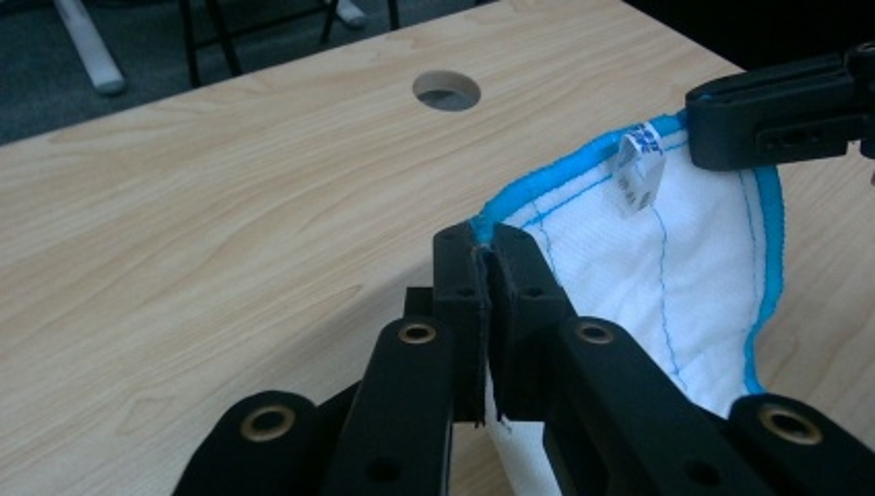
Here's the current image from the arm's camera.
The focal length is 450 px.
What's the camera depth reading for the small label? 0.112 m
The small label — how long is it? 0.023 m
